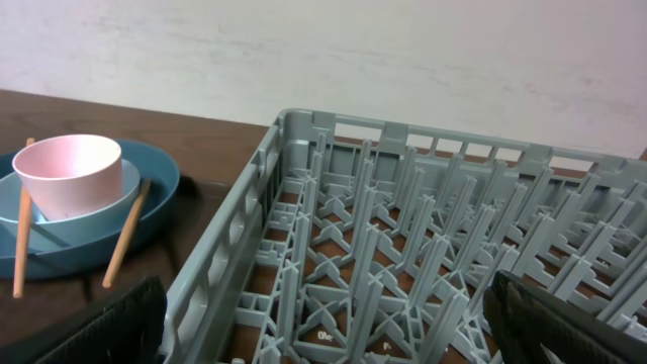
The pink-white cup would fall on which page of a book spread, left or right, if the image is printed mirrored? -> Right
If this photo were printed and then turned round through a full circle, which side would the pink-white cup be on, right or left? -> Left
